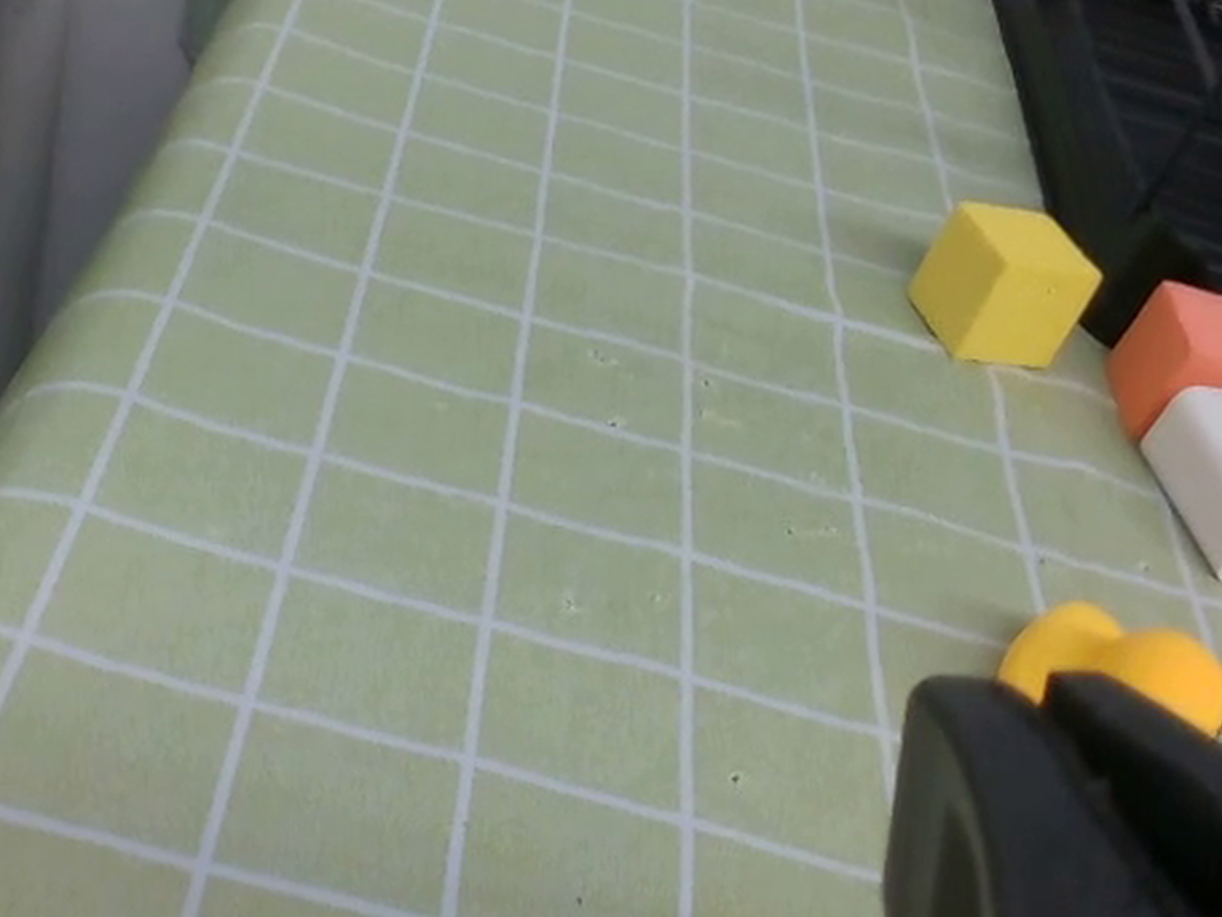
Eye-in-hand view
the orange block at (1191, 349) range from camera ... 47.1 centimeters.
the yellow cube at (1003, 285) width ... 4.9 centimeters.
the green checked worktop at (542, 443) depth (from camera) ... 42.2 centimeters.
